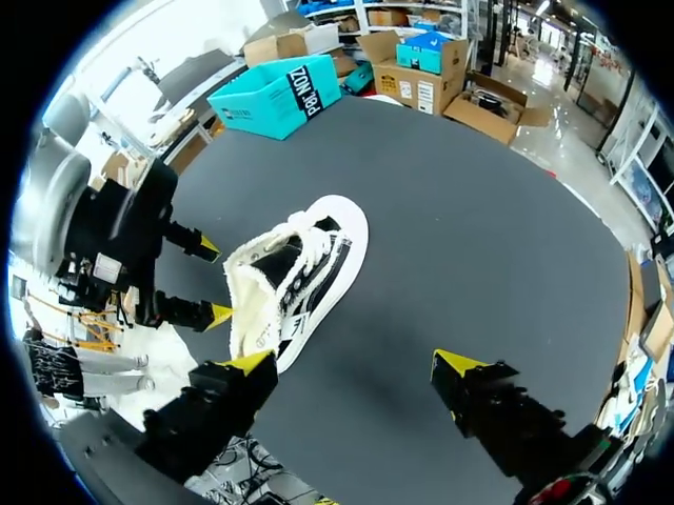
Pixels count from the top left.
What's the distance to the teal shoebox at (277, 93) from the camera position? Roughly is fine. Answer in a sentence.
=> The teal shoebox at (277, 93) lies at roughly 0.33 metres from the camera.
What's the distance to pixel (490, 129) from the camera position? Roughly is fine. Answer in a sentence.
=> Pixel (490, 129) lies at roughly 0.96 metres from the camera.
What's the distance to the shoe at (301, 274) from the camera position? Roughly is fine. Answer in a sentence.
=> The shoe at (301, 274) lies at roughly 0.21 metres from the camera.
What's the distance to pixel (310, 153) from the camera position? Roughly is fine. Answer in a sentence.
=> Pixel (310, 153) lies at roughly 0.39 metres from the camera.
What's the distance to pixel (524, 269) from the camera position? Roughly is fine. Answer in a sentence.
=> Pixel (524, 269) lies at roughly 0.24 metres from the camera.
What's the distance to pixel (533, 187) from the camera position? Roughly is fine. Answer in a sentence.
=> Pixel (533, 187) lies at roughly 0.29 metres from the camera.
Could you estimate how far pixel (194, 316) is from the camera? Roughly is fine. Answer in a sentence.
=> The range from the camera to pixel (194, 316) is 0.16 metres.
